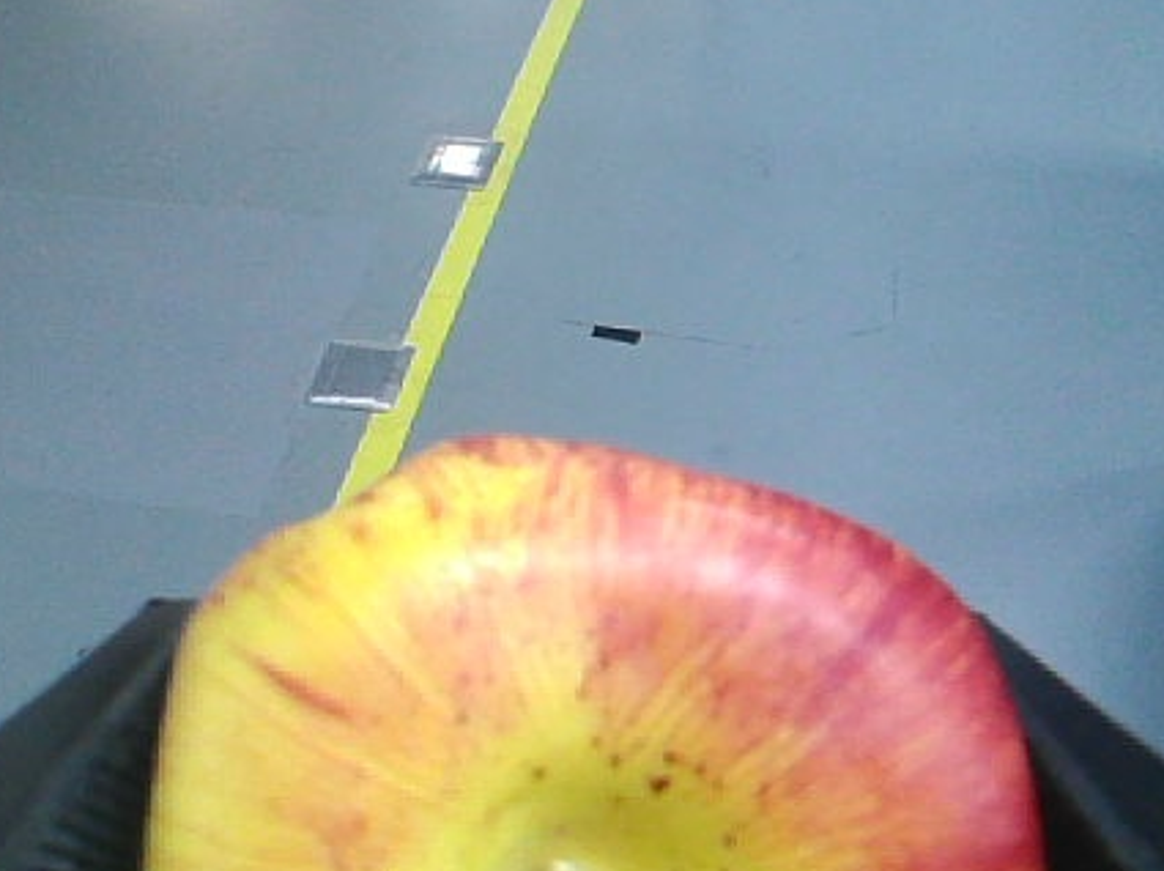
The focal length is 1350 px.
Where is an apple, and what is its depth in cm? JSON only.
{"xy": [590, 768], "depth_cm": 9.1}
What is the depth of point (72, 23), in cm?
241.4
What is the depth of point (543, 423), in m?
1.649
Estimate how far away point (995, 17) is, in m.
2.145
